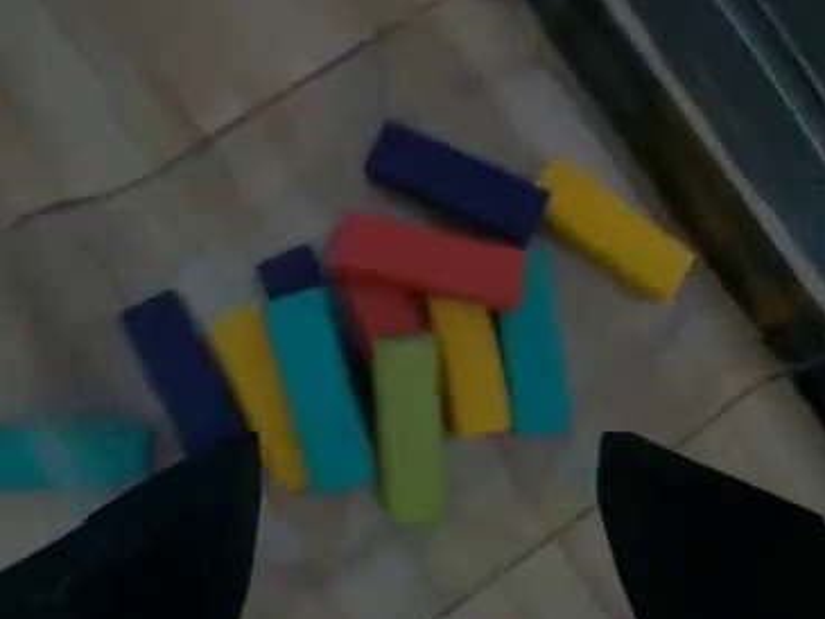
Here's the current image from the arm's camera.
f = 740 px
Query: To grab the long yellow-green plastic brick at <597, 222> from the side while staying clear of the chunky red block at <437, 263>, approach from its left or right side, camera's view? Answer in JSON.
Result: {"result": "right"}
Query: To increase the gap between the long yellow-green plastic brick at <597, 222> and the green block at <407, 358> by moving only the long yellow-green plastic brick at <597, 222>, do I sweep it right or left in the image? Answer in JSON.
Result: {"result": "right"}
Query: If the photo is revealed on screen with a downward wipe, which of the green block at <407, 358> or the long yellow-green plastic brick at <597, 222> shows up first? Answer in JSON.
Result: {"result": "the long yellow-green plastic brick"}
Query: If paint floods the photo upward from the bottom, does the chunky red block at <437, 263> stay clear of it longer than the green block at <407, 358>? Answer in JSON.
Result: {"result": "yes"}
